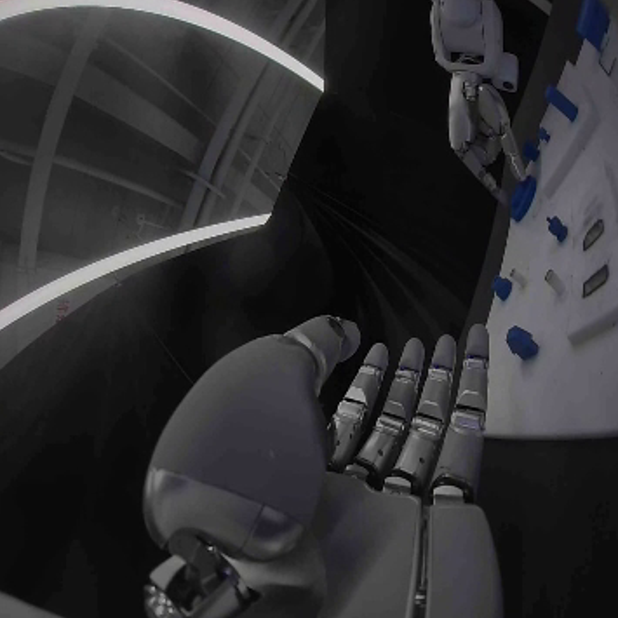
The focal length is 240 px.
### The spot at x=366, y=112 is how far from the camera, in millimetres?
1403 millimetres

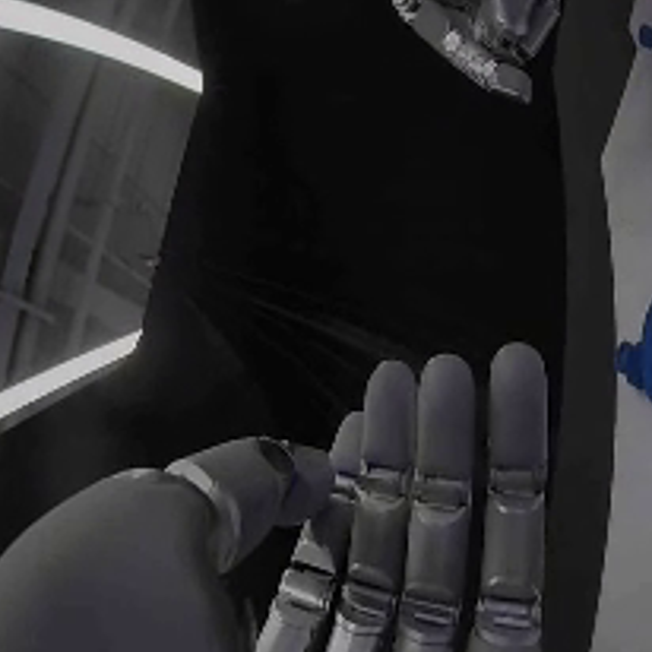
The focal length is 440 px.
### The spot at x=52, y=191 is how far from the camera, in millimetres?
2333 millimetres

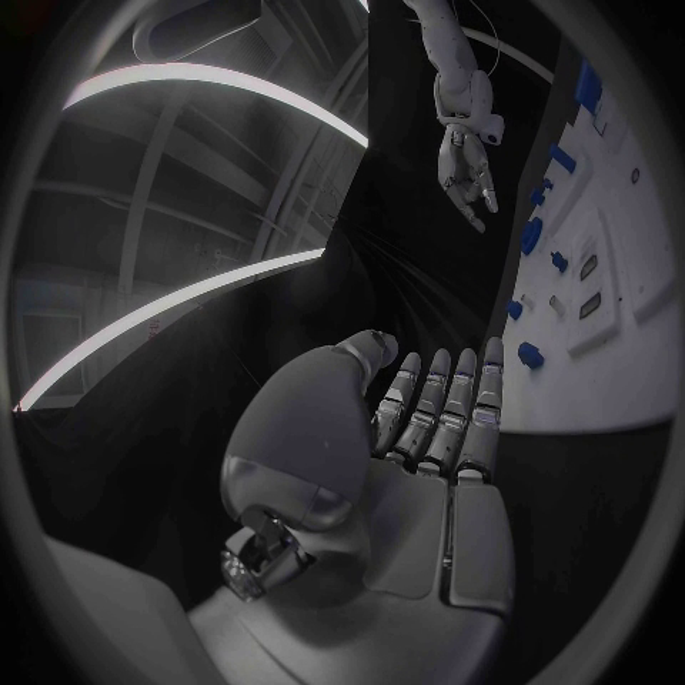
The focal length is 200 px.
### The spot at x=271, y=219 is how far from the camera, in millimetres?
2333 millimetres

